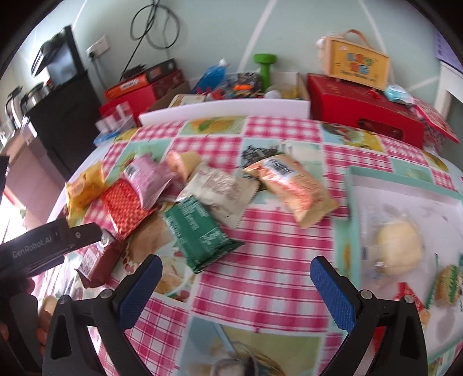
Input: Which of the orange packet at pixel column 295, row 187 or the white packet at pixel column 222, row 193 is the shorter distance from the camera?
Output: The orange packet.
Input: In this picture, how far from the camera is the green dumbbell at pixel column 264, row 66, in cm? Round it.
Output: Approximately 43 cm.
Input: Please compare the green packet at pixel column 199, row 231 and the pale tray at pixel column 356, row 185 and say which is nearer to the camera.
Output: The green packet.
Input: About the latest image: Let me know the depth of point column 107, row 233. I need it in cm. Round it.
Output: Approximately 18 cm.
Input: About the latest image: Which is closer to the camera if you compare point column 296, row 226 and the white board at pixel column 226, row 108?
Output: Point column 296, row 226.
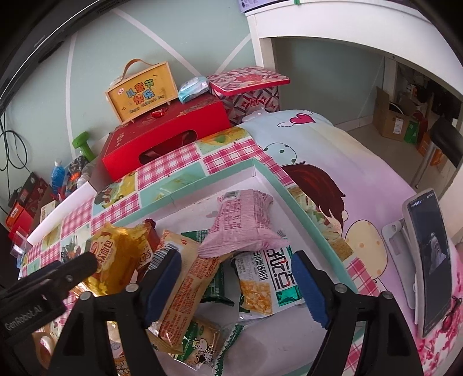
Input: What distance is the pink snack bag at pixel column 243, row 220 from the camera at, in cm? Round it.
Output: Approximately 14 cm.
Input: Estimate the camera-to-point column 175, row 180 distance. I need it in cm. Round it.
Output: Approximately 27 cm.
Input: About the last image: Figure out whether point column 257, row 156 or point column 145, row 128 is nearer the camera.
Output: Point column 257, row 156.
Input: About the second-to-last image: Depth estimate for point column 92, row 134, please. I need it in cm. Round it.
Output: Approximately 50 cm.
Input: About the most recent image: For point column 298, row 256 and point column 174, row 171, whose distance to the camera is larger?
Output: Point column 174, row 171.
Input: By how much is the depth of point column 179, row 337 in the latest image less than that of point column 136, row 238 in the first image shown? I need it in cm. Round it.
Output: 9 cm.
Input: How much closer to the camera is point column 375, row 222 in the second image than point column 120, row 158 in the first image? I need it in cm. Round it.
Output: 14 cm.
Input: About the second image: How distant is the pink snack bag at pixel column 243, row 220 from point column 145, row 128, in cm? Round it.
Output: Approximately 39 cm.
